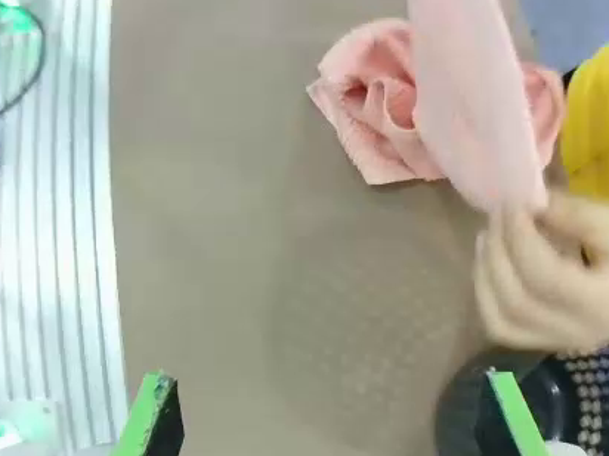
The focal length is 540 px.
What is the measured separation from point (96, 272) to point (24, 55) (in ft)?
1.284

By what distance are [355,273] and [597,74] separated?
472mm

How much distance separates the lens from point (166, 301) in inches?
23.19

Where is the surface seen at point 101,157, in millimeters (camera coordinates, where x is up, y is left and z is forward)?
(107, 303, 757)

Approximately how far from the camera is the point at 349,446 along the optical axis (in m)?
0.584

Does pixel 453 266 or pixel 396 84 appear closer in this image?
pixel 396 84

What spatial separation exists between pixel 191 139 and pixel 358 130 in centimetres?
19.9

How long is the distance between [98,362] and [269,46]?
0.489 metres

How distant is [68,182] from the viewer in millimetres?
743

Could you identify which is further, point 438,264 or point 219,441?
point 438,264

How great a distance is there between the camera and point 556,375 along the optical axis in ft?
2.026

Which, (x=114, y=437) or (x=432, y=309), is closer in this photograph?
(x=432, y=309)

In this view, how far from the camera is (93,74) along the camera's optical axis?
78.3 centimetres

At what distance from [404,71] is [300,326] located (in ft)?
1.036

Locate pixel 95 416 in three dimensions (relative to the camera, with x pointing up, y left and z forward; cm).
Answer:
(-26.3, 29.5, 68.0)

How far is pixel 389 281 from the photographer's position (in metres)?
0.626

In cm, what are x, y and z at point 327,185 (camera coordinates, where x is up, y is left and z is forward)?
(5.1, -2.7, 63.9)

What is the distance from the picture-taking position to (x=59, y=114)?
2.502 feet

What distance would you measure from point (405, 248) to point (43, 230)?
1.680 feet

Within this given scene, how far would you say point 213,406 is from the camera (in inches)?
22.58

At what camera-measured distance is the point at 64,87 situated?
0.772 meters
